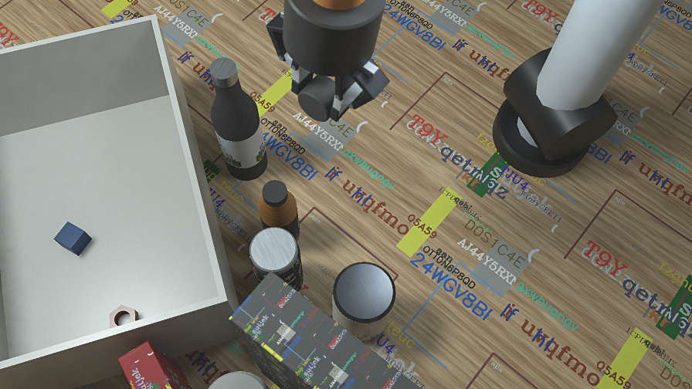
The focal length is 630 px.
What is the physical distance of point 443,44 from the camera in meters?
1.02

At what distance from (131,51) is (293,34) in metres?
0.45

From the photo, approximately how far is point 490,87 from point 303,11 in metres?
0.59

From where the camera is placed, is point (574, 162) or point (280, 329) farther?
point (574, 162)

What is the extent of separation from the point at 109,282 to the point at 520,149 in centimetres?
59.9

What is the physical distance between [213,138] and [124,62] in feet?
0.53

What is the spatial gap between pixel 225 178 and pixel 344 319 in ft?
0.97

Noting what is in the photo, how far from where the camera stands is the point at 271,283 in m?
0.54

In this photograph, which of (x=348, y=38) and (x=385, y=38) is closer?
(x=348, y=38)

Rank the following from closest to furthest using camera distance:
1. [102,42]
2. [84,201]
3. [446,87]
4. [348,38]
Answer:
[348,38], [102,42], [84,201], [446,87]

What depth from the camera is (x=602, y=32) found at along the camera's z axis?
2.194 feet

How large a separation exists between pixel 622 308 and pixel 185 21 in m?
0.79

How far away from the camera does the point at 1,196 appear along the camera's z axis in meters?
0.88

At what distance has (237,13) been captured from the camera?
103.4 centimetres

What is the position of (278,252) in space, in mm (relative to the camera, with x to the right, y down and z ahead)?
(-79, 68, 729)

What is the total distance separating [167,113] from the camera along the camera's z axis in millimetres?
948

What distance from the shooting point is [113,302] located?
0.82 meters

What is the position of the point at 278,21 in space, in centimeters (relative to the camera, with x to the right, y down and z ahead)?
(-5.9, -15.0, 54.3)

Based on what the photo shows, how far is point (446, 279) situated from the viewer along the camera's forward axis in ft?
2.80

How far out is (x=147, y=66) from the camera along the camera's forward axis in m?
0.89

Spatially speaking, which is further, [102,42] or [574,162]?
[574,162]

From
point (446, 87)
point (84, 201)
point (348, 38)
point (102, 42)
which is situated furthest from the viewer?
point (446, 87)

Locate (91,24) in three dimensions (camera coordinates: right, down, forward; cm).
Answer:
(-41.4, -27.7, 101.8)
